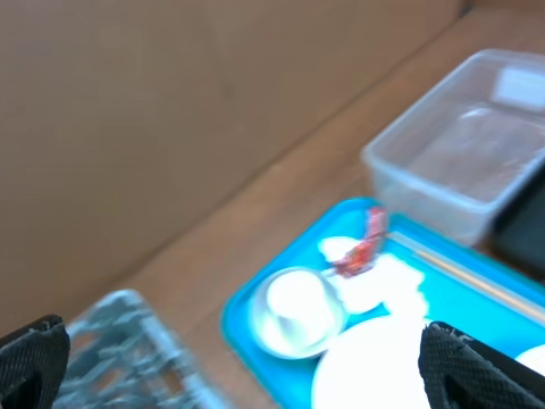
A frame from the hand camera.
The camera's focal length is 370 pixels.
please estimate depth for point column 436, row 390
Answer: ~3.6 inches
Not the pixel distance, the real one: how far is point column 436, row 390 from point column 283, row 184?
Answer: ~23.3 inches
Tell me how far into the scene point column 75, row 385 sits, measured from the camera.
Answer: ~18.1 inches
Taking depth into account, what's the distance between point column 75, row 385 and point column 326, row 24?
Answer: ~26.4 inches
